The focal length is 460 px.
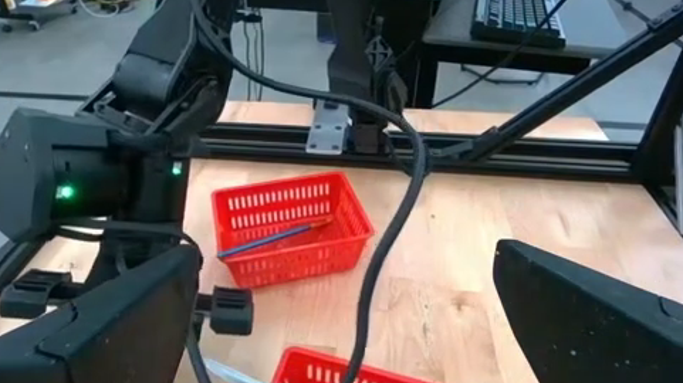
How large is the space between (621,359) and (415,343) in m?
0.37

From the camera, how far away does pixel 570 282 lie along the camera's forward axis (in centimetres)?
8.5

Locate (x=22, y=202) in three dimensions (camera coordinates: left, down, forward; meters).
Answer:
(0.181, 0.006, 0.245)

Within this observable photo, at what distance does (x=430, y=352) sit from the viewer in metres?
0.42

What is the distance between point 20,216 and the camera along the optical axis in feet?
0.81

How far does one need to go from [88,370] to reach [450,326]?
41.6cm

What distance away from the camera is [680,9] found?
497mm

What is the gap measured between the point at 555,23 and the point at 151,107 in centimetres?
78.0

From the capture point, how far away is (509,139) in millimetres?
602

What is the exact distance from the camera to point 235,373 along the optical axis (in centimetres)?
35.4

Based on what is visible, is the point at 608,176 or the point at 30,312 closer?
the point at 30,312

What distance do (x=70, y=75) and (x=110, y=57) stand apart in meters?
0.34

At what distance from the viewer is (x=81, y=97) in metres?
2.61

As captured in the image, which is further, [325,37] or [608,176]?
[325,37]

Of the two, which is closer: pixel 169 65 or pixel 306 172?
pixel 169 65

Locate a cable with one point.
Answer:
(389, 243)

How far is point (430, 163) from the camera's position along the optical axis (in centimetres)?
63.3

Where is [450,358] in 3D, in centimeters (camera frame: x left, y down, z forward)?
(-9.4, 14.6, 41.6)
